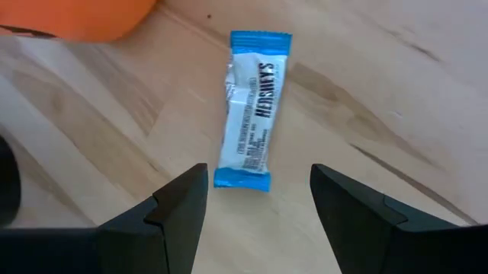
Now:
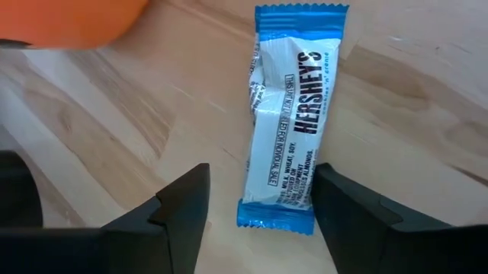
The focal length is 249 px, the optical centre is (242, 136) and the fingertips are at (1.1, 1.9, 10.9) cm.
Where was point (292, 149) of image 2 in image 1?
[253, 128]
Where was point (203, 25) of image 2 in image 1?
[191, 35]
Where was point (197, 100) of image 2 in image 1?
[182, 91]
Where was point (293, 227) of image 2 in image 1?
[253, 187]
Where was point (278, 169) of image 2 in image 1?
[244, 142]
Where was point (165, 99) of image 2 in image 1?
[156, 89]
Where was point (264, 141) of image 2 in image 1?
[234, 122]
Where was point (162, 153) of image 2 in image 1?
[150, 132]
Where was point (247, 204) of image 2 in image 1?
[221, 169]
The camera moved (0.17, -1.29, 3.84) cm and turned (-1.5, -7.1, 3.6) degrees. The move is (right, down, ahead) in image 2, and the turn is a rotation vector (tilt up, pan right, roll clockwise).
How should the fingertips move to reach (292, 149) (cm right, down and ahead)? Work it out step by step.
Same point in image 1: (253, 128)
Lens distortion: small
Without the rotation = (253, 128) rotated by (1.5, 7.1, -3.6) degrees = (284, 120)
Parallax in y = 120 - 149 = -29 px
Pixels from centre = 120 - 136 = -16 px
Depth = (focal length * move down - pixels from centre * move ahead) / parallax = (249 * (-1.29) - (-16) * 3.84) / (-29) = (-321.21 - (-61.44)) / (-29) = -259.77 / (-29) = 9.0 cm
Right of the camera = (x - centre x) * depth / focal length = (292 - 242) * 9.0 / 249 = 1.8 cm
Down from the camera = (y - centre y) * depth / focal length = (149 - 136) * 9.0 / 249 = 0.5 cm
From the fingertips = (right, down, depth) - fingertips = (1.8, 0.5, 9.0) - (1.1, 1.9, 10.9) = (0.7, -1.4, -1.9) cm
Would the fingertips close on that exact spot? no
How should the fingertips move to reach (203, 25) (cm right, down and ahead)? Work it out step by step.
Same point in image 1: (191, 35)
Lens distortion: small
Without the rotation = (191, 35) rotated by (1.5, 7.1, -3.6) degrees = (216, 32)
Parallax in x = 216 - 203 = 13 px
Pixels from centre = 216 - 242 = -26 px
Depth = (focal length * move right - pixels from centre * move ahead) / parallax = (249 * 0.17 - (-26) * 3.84) / 13 = (42.33 - (-99.84)) / 13 = 142.17 / 13 = 10.9 cm
Right of the camera = (x - centre x) * depth / focal length = (203 - 242) * 10.9 / 249 = -1.7 cm
Down from the camera = (y - centre y) * depth / focal length = (25 - 136) * 10.9 / 249 = -4.9 cm
From the fingertips = (right, down, depth) - fingertips = (-1.7, -4.9, 10.9) - (1.1, 1.9, 10.9) = (-2.8, -6.8, 0.0) cm
Would the fingertips close on that exact spot? no
